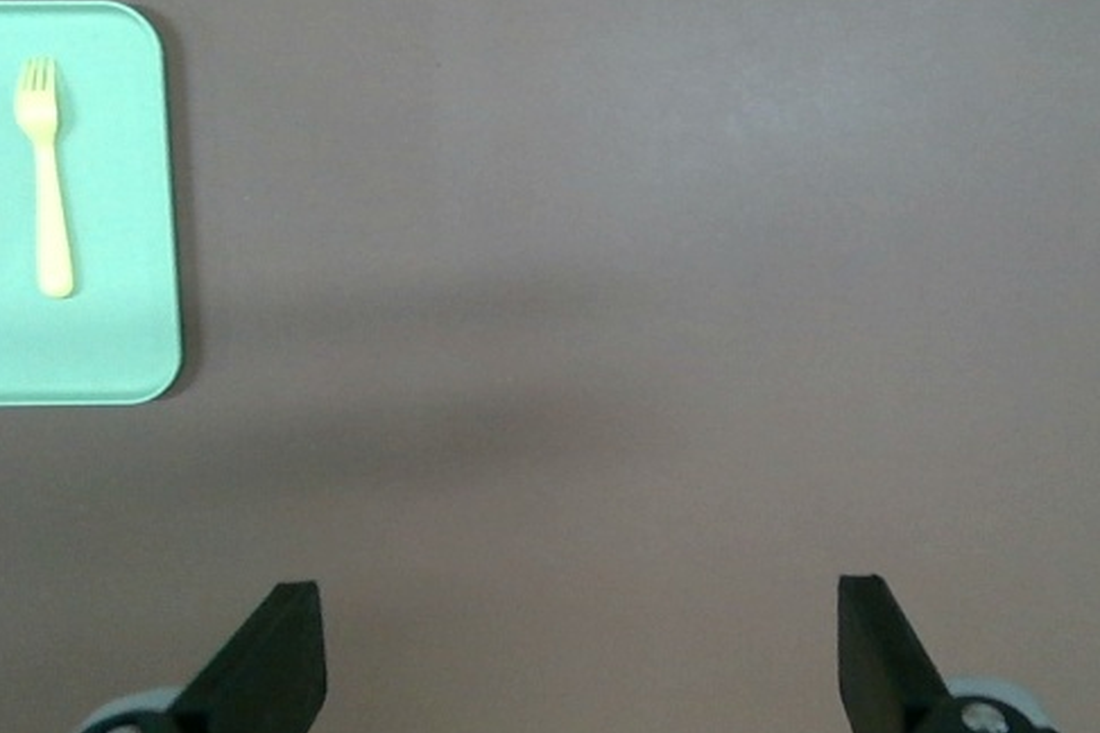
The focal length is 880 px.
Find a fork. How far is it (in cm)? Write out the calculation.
Pixel: (46, 179)
Endpoints: (32, 60), (57, 296)
Apparent size = √((57 - 32)² + (296 - 60)²) = 237 px
Physical size ≈ 15.6 cm
Depth = focal length · physical size / apparent size = 880 · 15.6 / 237 = 57.9 cm
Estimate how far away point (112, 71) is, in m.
0.569
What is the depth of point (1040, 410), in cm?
61.0
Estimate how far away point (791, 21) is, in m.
0.579
